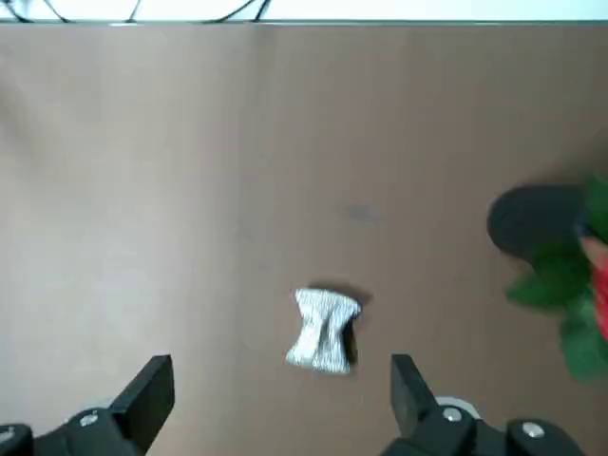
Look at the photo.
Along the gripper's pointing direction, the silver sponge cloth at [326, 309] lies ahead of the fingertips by 0.358 metres.
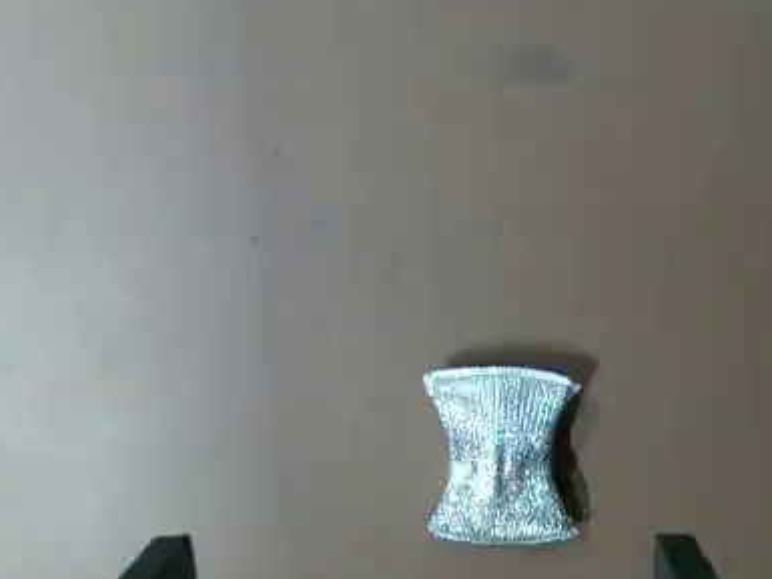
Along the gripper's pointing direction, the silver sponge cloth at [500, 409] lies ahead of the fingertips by 0.304 metres.
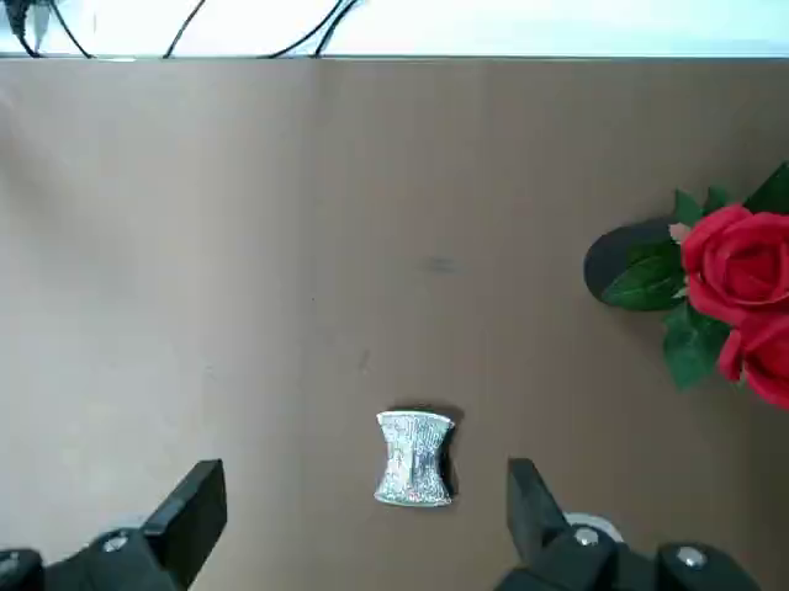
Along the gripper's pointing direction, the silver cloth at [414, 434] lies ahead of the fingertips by 0.411 metres.
